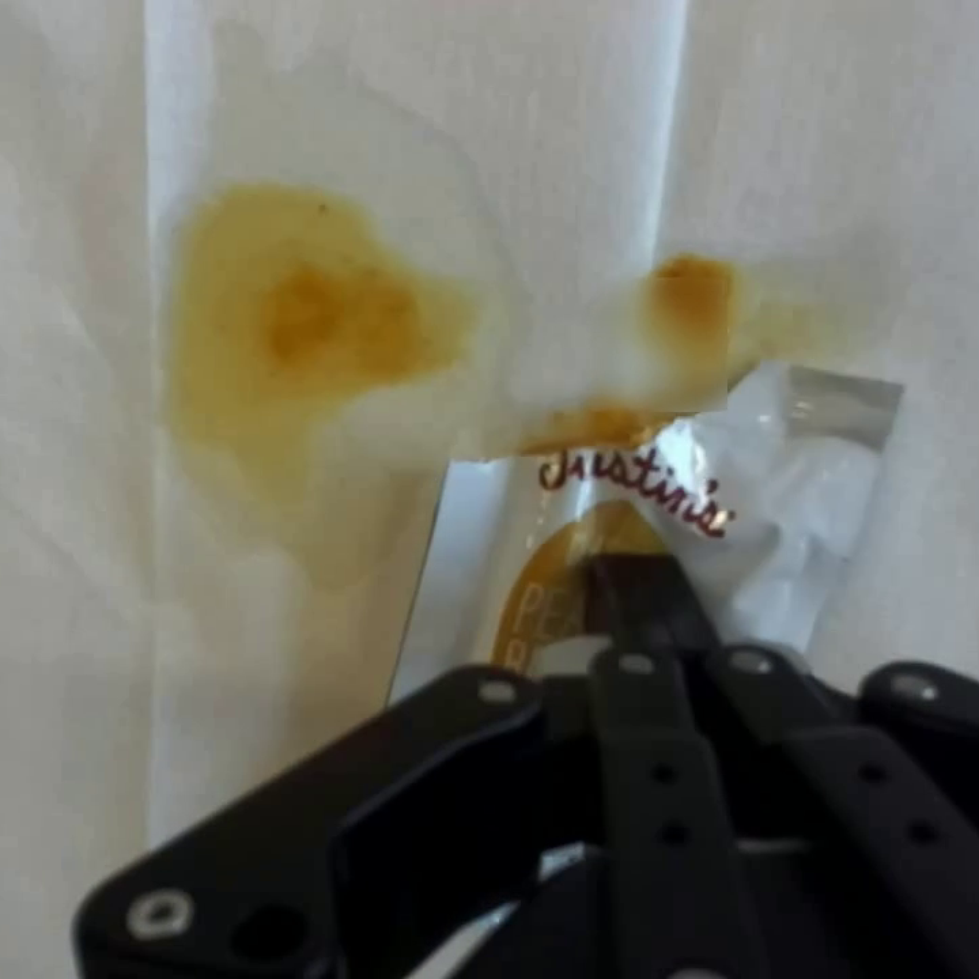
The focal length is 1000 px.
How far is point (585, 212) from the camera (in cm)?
16.2
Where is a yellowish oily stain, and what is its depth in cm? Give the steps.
Pixel: (307, 321)
Edge pixels: (187, 444), (373, 233)
Size in pixels = √((373 − 187)² + (444 − 233)²) = 281 px
Real size ≈ 4.9 cm
Distance from the camera = focal length × real size / size in pixels = 1000 × 4.9 / 281 = 17.4 cm
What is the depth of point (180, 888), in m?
0.088
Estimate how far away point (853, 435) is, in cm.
16.6
